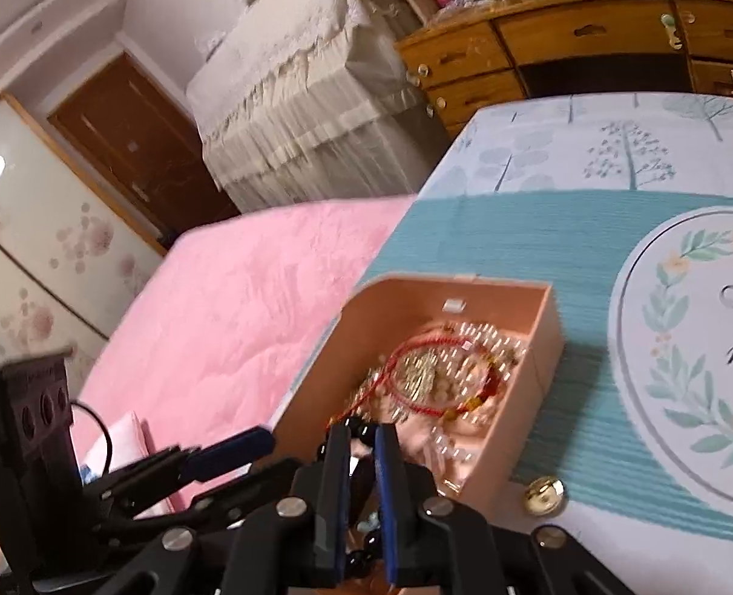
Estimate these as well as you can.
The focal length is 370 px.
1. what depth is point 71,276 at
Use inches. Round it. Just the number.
74
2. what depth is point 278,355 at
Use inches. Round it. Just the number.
23
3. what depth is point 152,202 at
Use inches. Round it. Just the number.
105
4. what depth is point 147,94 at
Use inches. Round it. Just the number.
96
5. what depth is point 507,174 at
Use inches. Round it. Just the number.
13
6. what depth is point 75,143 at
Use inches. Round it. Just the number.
83
